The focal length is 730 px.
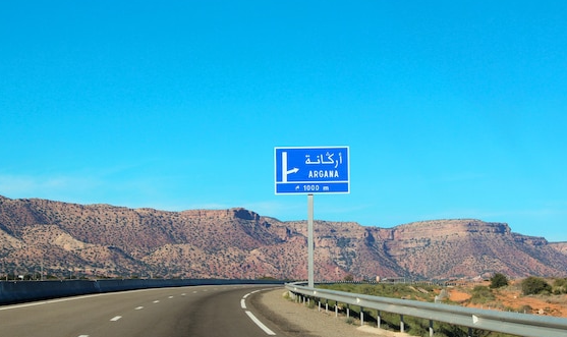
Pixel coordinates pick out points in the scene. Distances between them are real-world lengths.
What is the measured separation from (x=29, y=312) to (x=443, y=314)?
1444 cm

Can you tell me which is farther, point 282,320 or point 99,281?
point 99,281

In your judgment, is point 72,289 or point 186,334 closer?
point 186,334

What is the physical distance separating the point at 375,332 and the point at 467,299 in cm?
3906

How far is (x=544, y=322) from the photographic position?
10.3 meters

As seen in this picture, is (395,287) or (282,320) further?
(395,287)

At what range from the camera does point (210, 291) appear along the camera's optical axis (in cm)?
5008

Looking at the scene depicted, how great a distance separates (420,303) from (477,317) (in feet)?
9.52

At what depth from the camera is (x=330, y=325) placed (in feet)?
66.2

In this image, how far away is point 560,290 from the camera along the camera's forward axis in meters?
68.3

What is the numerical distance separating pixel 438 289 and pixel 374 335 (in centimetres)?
6406

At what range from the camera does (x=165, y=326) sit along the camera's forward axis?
18.5m

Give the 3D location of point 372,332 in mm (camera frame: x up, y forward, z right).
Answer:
(-4043, 17976, 2185)

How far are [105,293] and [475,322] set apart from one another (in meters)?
33.2

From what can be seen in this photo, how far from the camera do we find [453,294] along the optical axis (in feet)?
217

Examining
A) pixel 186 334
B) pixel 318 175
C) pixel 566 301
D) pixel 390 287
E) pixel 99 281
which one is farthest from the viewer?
pixel 390 287

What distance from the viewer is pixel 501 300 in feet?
175

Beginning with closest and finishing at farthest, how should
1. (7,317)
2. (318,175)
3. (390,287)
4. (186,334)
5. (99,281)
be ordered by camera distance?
1. (186,334)
2. (7,317)
3. (318,175)
4. (99,281)
5. (390,287)

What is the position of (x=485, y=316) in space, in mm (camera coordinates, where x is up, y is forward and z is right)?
(-2514, 12381, 3433)

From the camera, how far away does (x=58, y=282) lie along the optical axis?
3656 centimetres

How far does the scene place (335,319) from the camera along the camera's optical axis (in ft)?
75.1

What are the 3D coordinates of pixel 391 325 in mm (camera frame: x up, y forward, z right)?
(-5102, 23710, 3512)

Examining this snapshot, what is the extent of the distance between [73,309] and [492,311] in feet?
56.1
